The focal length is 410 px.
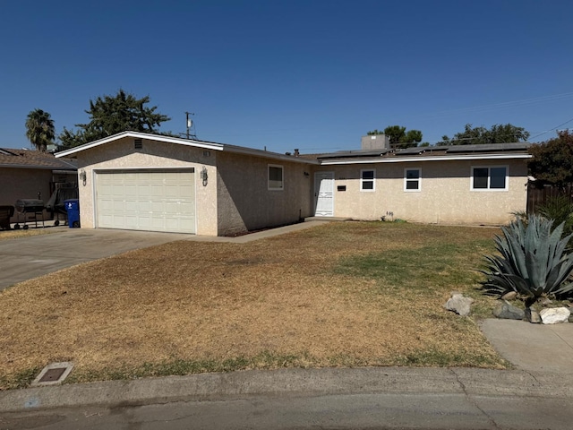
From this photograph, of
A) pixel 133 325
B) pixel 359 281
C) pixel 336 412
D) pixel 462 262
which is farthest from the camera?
pixel 462 262

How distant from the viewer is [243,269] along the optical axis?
8461mm

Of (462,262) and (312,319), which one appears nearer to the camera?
(312,319)

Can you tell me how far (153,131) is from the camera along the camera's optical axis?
138ft

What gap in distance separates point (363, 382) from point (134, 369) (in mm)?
2205

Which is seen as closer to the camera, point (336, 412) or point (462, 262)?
point (336, 412)

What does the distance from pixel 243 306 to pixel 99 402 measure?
8.36 feet

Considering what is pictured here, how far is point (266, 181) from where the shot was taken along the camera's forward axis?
16.6m

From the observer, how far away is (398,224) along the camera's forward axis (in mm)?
18016

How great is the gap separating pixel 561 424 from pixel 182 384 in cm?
309

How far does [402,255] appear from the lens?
9883mm

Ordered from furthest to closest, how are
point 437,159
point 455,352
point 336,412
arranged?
point 437,159
point 455,352
point 336,412

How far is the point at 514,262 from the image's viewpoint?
6199 millimetres

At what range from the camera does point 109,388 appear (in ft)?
12.2

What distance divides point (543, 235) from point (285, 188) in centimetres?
1285

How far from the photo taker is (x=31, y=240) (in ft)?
42.5

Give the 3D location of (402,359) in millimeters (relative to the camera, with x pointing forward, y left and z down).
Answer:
(4141, -1161, 1448)

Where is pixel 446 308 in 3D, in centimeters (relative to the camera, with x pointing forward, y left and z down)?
(566, -219, 128)

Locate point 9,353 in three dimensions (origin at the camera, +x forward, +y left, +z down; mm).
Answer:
(4484, 3006, 1500)

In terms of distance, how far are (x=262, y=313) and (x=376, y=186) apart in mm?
15041

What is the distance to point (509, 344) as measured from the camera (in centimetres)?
451

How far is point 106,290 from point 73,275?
1592 mm

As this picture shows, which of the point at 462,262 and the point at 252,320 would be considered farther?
the point at 462,262
